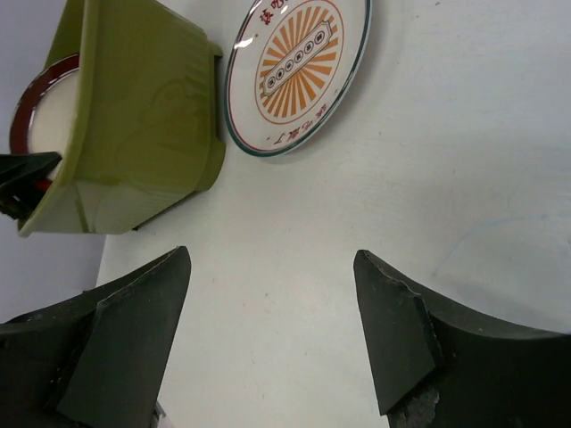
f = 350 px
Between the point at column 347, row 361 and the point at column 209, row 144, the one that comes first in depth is the point at column 347, row 361.
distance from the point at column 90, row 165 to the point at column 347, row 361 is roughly 28.0 cm
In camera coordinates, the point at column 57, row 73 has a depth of 48.5 cm.
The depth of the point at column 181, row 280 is 14.0 cm.
